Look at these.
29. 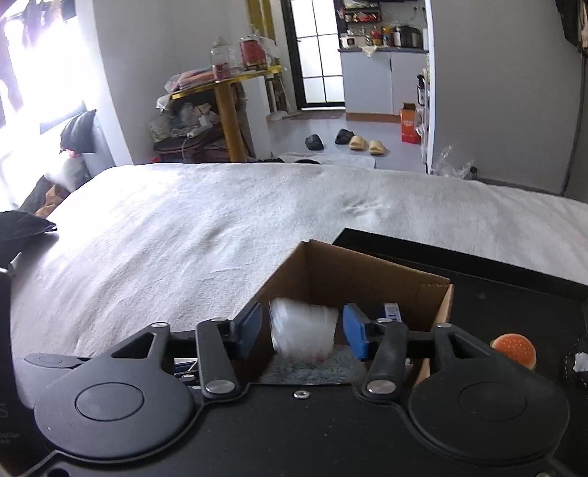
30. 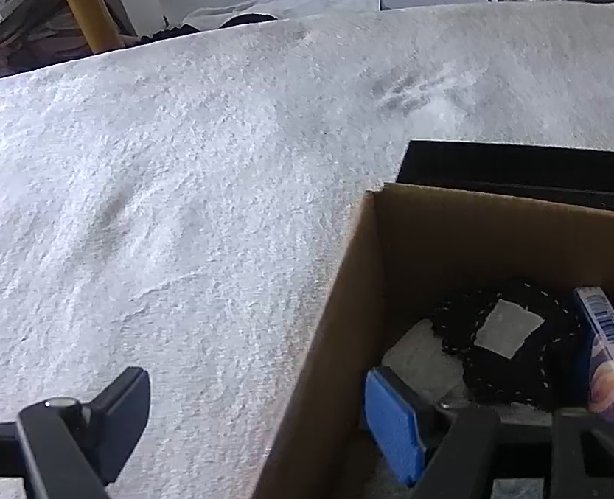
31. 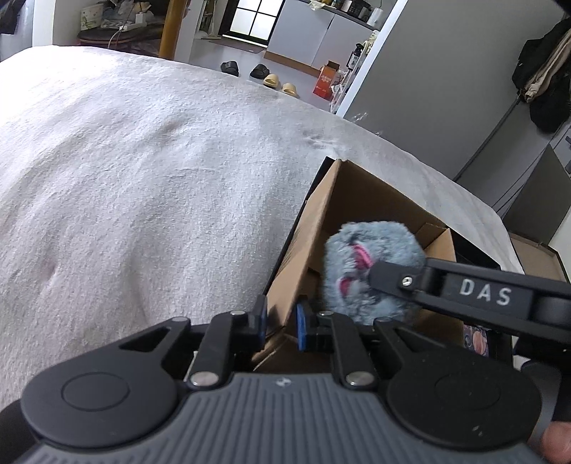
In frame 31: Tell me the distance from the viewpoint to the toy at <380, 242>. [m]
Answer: In camera coordinates, the toy at <380, 242> has a depth of 0.16 m.
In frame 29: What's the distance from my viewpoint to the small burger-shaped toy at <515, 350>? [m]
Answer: The distance from the camera to the small burger-shaped toy at <515, 350> is 0.20 m.
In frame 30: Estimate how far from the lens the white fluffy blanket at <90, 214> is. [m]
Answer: The distance from the camera to the white fluffy blanket at <90, 214> comes out to 0.45 m.
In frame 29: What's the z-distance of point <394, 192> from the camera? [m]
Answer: From the lens, point <394, 192> is about 0.53 m away.
